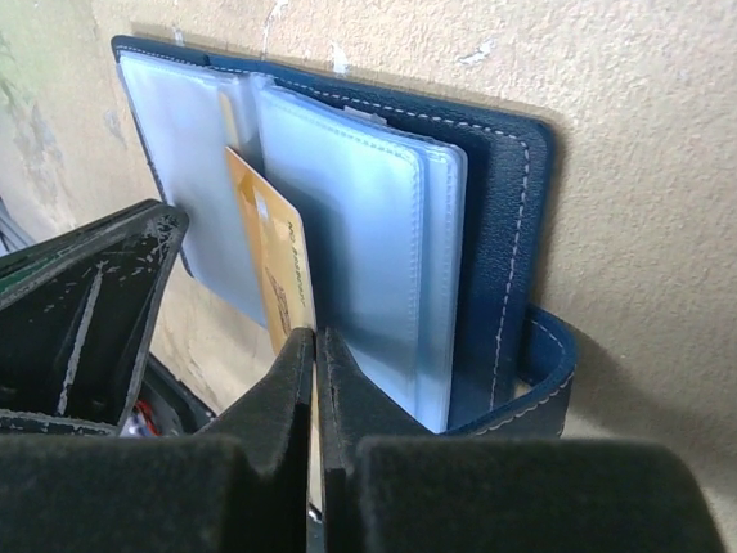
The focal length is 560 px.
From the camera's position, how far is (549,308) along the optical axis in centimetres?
12.1

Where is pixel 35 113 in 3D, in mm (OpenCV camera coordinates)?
(-194, -95, 308)

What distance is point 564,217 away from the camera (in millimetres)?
108

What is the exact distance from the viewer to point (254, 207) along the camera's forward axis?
6.25 inches

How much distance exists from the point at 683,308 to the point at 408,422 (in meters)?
0.053

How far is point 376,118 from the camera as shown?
0.406ft

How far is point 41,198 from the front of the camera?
394 mm

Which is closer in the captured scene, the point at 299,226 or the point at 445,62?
the point at 445,62

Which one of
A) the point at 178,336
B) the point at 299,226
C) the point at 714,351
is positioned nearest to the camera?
the point at 714,351

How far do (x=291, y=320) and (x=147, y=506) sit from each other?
0.135 meters

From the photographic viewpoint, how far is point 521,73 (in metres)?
0.100

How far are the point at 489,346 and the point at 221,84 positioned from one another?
98 millimetres

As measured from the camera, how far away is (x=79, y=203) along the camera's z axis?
13.04 inches

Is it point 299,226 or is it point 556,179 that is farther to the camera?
point 299,226

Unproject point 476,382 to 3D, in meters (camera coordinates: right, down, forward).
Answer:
(0.025, 0.025, 0.135)

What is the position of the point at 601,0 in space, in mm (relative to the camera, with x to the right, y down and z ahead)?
(35, -41, 86)

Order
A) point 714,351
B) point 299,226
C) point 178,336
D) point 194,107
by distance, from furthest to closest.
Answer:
point 178,336 > point 194,107 > point 299,226 > point 714,351

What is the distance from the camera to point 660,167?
92mm

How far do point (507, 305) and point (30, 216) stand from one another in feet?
1.529

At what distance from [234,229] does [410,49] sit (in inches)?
3.69

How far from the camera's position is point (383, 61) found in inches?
4.69

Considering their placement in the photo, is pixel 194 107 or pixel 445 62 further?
pixel 194 107

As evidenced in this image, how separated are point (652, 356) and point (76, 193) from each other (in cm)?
32.2
